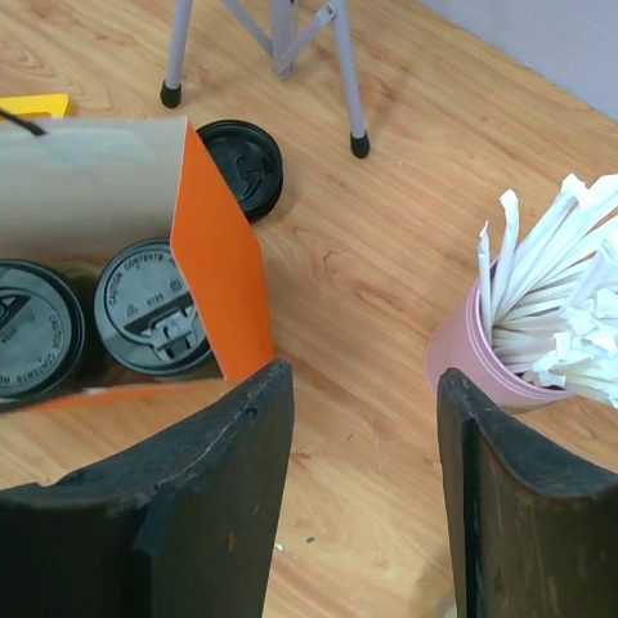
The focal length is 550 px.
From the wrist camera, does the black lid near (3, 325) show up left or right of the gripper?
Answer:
Left.
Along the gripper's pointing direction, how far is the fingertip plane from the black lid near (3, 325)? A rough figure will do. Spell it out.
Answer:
Twelve centimetres.
